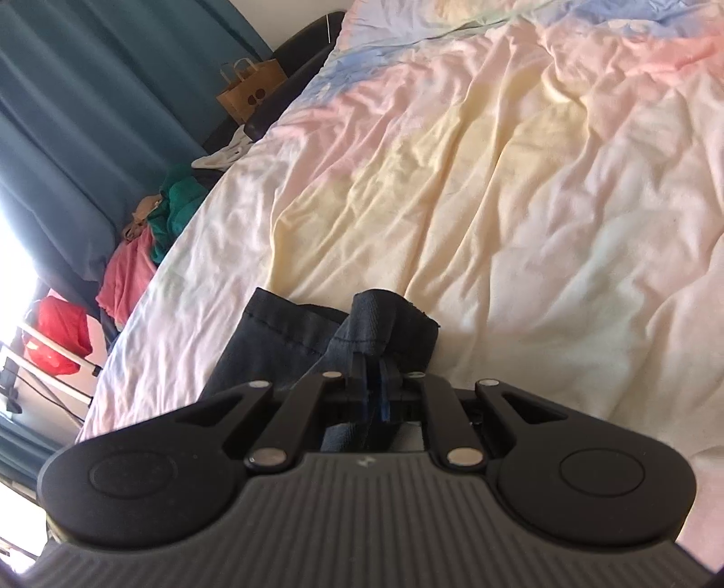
Say how far pixel (102, 143) is from pixel (202, 244). Roughly is fine. Answer in a sentence. -> The real-world distance between pixel (102, 143) and pixel (202, 244) is approximately 1383 millimeters.
Which is closest to the camera between pixel (202, 244) and pixel (102, 143)? Answer in a sentence. -> Of pixel (202, 244) and pixel (102, 143), nearest the camera position is pixel (202, 244).
Please report the distance between the lens and pixel (422, 119). Roughly is fine. Answer in a sentence. -> The distance from the camera to pixel (422, 119) is 340 millimeters.
From the camera's viewpoint, is pixel (531, 32) closer in than pixel (103, 384)? -> yes
